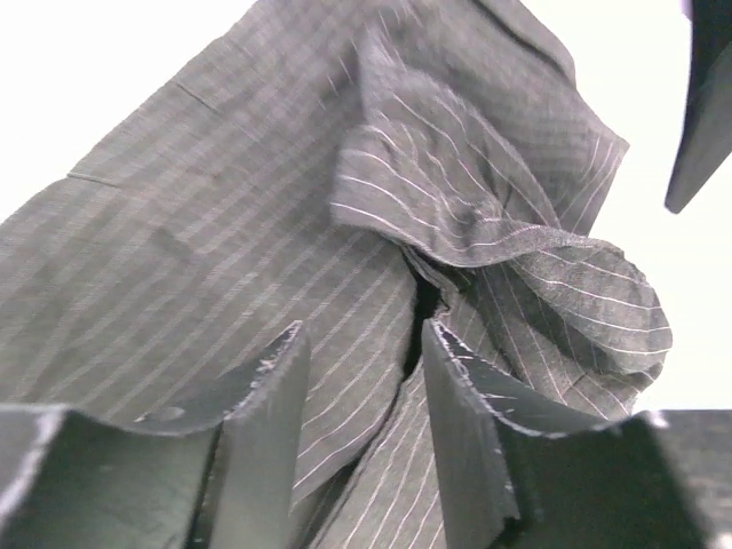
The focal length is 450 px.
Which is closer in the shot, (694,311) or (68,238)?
(68,238)

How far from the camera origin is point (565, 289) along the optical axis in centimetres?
19.3

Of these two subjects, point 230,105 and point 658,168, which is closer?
point 230,105

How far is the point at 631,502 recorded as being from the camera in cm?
3.3

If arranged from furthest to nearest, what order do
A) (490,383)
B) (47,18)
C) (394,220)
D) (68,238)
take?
1. (47,18)
2. (68,238)
3. (394,220)
4. (490,383)

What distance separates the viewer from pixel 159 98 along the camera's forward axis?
224mm

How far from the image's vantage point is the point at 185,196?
212 millimetres

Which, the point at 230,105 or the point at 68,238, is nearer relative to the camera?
the point at 68,238

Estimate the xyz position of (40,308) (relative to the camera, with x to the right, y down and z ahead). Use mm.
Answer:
(-138, 15, 182)

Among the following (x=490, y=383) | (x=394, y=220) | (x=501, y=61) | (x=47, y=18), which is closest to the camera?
(x=490, y=383)

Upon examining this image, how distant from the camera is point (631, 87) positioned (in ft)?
1.242

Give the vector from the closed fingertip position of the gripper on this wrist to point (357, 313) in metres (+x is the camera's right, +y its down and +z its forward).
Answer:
(-0.005, 0.001, 0.062)

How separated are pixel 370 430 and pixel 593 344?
123 millimetres

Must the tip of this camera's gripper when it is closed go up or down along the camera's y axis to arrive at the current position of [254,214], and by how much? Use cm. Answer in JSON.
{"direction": "up", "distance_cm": 4.7}

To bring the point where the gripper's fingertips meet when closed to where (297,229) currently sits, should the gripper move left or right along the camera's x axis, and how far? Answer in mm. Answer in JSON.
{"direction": "left", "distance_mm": 34}

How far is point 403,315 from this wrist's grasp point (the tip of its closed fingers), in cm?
7.6

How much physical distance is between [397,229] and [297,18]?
180 millimetres

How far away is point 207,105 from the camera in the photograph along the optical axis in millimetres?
229

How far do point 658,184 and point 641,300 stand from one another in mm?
195

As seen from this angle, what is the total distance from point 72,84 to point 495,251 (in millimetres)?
222

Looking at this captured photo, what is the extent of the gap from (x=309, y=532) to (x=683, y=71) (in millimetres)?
498

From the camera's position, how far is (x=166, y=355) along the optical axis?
19.1 centimetres

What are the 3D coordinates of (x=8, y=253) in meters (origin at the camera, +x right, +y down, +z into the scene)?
(-0.151, -0.008, 0.182)

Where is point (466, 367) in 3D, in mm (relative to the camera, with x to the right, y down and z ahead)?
(21, 21, 98)

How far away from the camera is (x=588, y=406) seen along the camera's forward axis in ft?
0.818

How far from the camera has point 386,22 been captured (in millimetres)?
280

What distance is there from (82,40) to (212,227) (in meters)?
0.125
